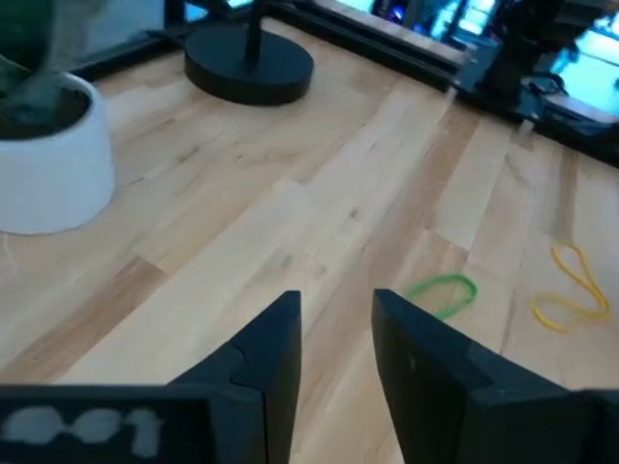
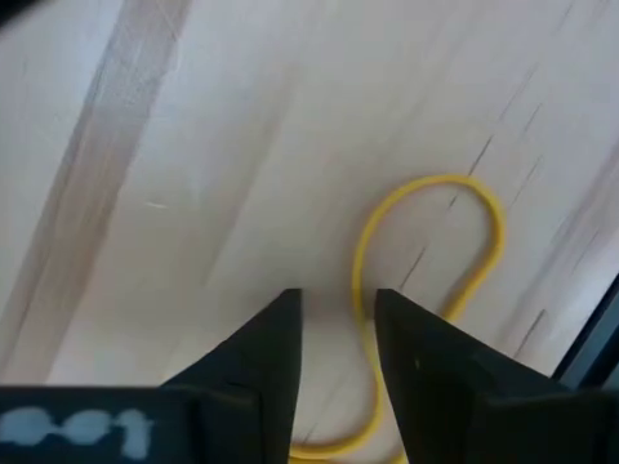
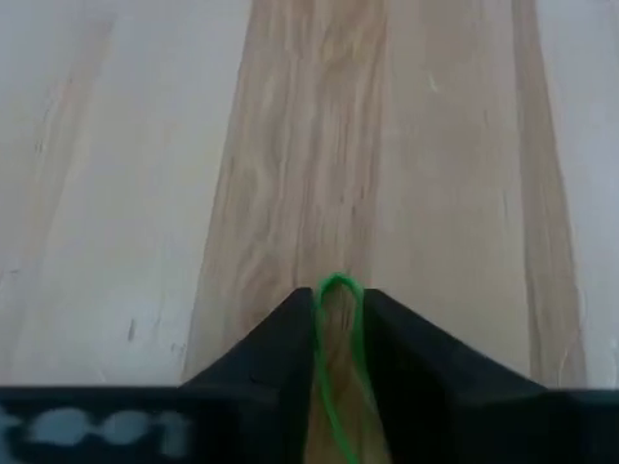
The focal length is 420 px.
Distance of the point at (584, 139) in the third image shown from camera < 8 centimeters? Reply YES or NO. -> NO
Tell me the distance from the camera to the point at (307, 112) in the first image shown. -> Roughly 47.5 centimeters
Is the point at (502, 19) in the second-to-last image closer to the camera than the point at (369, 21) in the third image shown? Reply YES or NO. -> YES
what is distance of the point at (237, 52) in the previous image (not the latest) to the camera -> Roughly 9.6 centimeters
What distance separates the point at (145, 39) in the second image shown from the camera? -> Roughly 9.4 centimeters
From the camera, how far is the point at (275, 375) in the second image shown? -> Roughly 6.5 centimeters
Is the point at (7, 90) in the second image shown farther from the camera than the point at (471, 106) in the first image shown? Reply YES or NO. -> NO
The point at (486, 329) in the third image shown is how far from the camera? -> Roughly 11.5 centimeters
